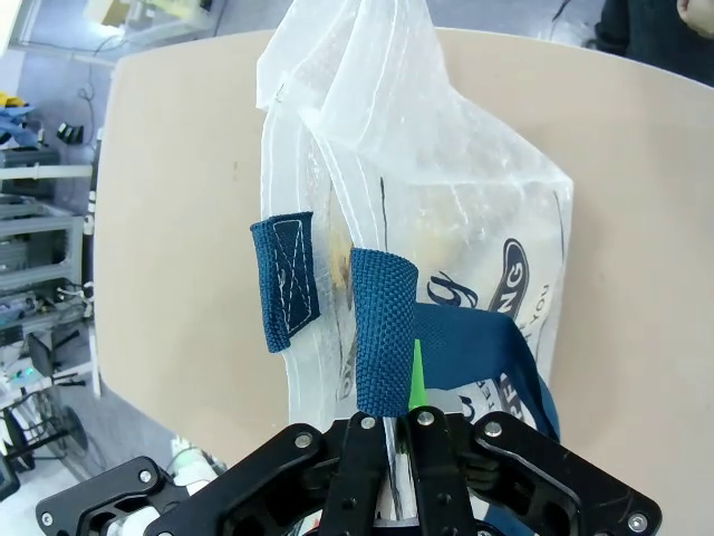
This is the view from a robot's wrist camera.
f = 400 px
> What's the depth of the surface at x=23, y=277 in this frame?
[a] 33.1 inches [b] 68.8 inches [c] 143.2 inches [d] 297.9 inches
b
> What's the distance to the surface at x=193, y=375 from the camera position?
[a] 10.2 inches [b] 43.9 inches [c] 21.2 inches
c
> How far back from the lens is the surface at x=642, y=245?
[a] 6.6 inches [b] 11.9 inches
b
